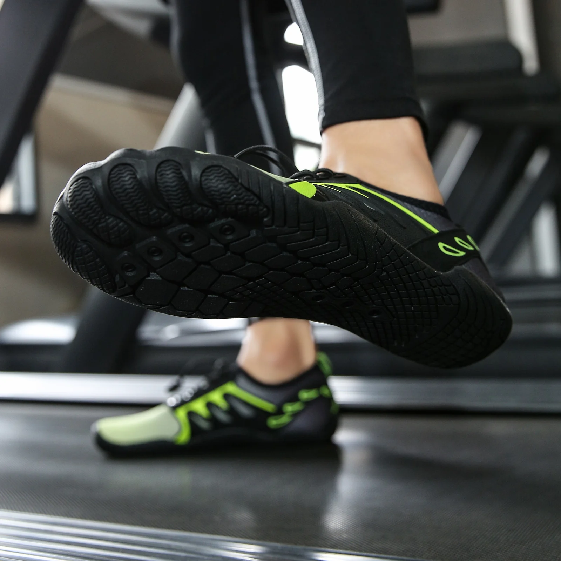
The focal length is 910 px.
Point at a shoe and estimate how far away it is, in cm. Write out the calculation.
Pixel: (280, 251)
Endpoints: (58, 200), (502, 301)
Apparent size = √((502 − 58)² + (301 − 200)²) = 455 px
Physical size ≈ 25.0 cm
Depth = focal length × physical size ÷ apparent size = 910 × 25.0 ÷ 455 = 50.0 cm
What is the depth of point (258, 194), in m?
0.474
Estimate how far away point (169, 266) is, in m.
0.495
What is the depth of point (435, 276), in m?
0.540
